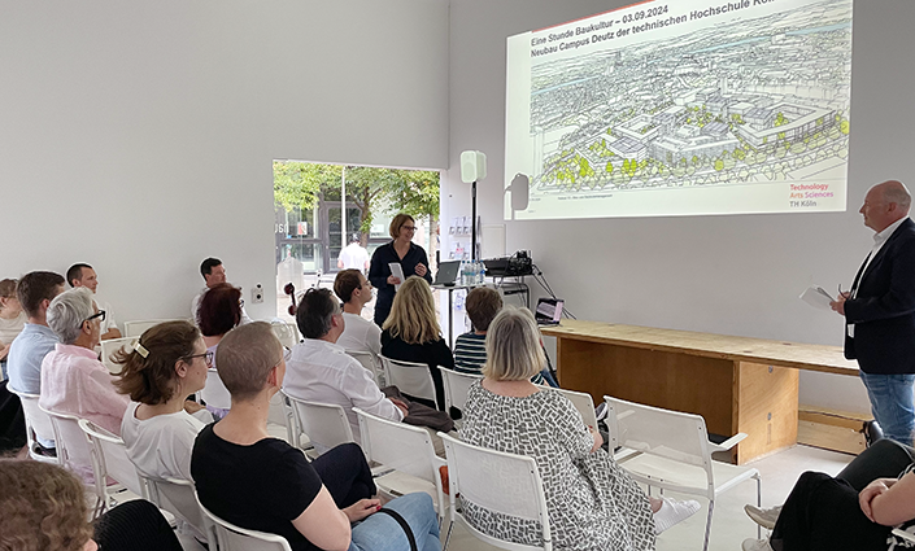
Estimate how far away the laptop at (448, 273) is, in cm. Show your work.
Edge pixels: (434, 276), (457, 276)
True size ≈ 21.9 cm
Size in the image = 457 - 434 = 23 px
Focal length ≈ 680 px
Depth = focal length × true size / size in the image = 680 × 21.9 / 23 = 647.5 cm
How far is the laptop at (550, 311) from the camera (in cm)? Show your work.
Edge pixels: (535, 309), (563, 309)
True size ≈ 22.7 cm
Size in the image = 563 - 535 = 28 px
Depth = focal length × true size / size in the image = 680 × 22.7 / 28 = 551.3 cm
